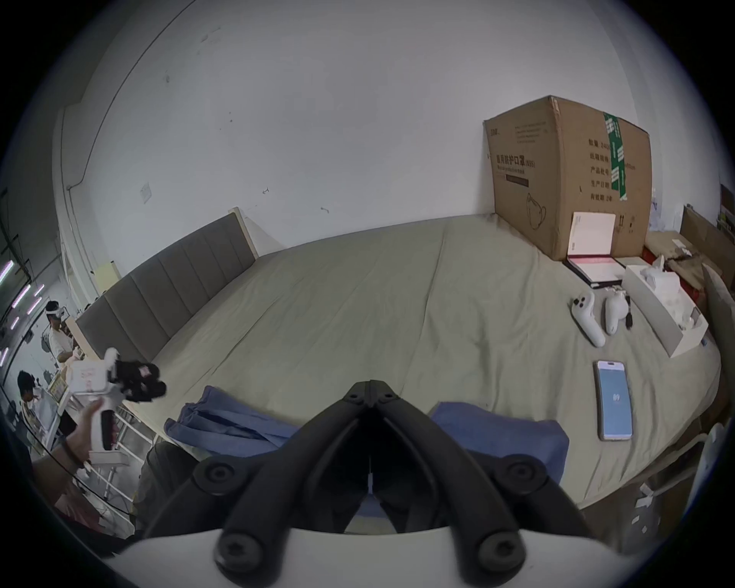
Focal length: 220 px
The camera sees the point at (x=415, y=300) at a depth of 51.3 centimeters.
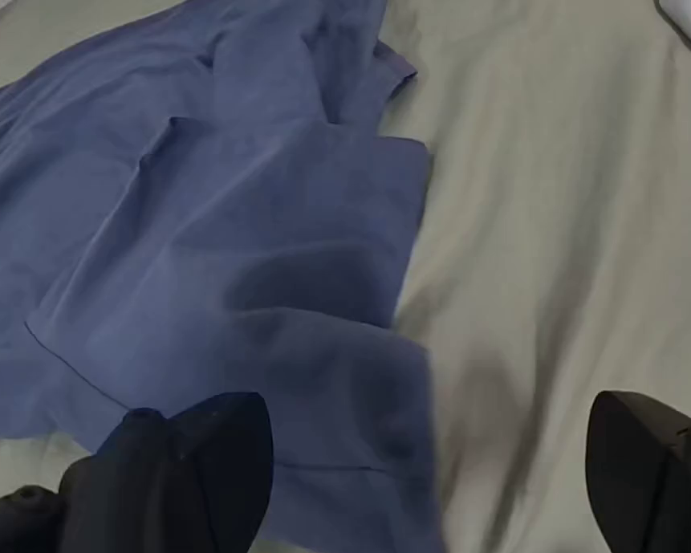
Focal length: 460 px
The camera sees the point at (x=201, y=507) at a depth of 8.7 centimeters.
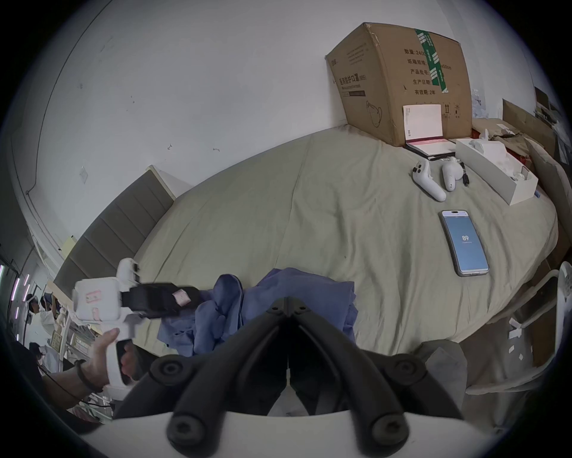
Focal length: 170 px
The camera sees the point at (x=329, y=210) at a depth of 38.3 centimeters.
